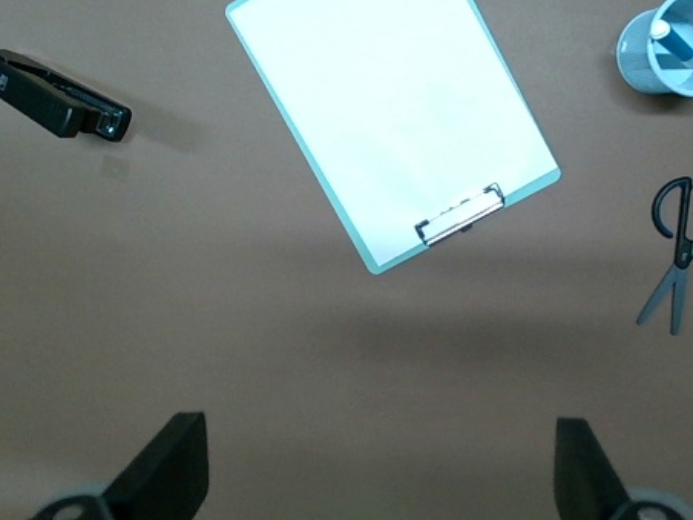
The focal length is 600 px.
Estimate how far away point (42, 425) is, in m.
0.663
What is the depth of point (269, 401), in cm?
64.9
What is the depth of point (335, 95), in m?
0.599
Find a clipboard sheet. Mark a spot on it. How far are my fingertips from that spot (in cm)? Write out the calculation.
Where the fingertips would meet: pixel (386, 431), depth: about 16.4 cm
Clipboard sheet: pixel (368, 43), depth: about 59.1 cm
Forward = object depth - fingertip depth = 59.1 - 16.4 = 42.7 cm
Right of the fingertips: about -4.6 cm
Down from the fingertips: about -23.1 cm
Distance = sqrt(forward^2 + right^2 + down^2) = sqrt(42.7^2 + (-4.6)^2 + (-23.1)^2) = 48.8 cm
